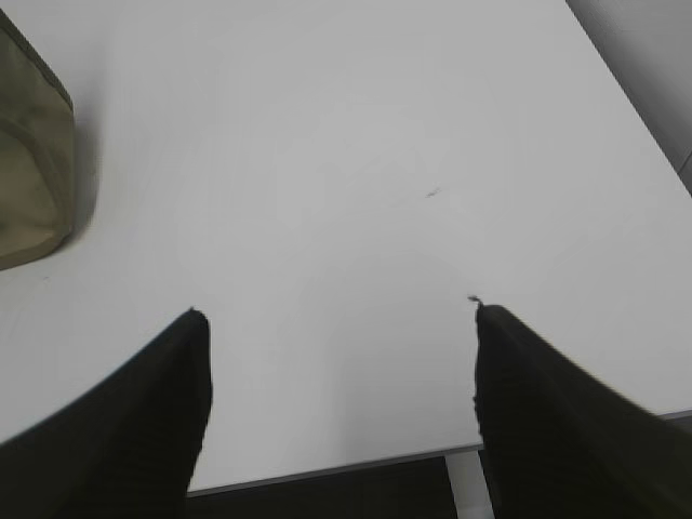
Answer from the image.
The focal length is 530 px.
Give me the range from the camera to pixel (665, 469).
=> Approximately 0.063 metres.
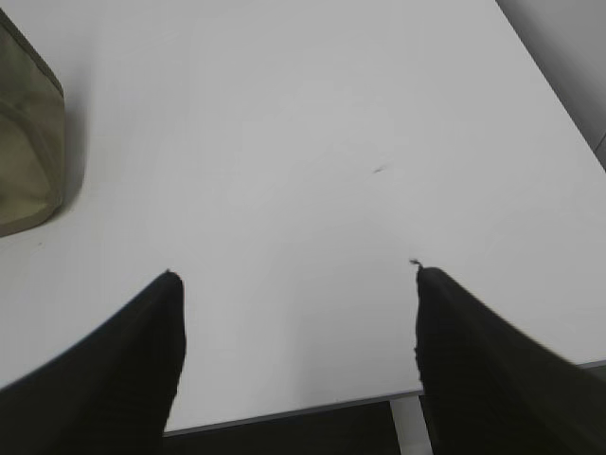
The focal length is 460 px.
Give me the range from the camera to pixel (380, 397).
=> Approximately 0.305 metres.
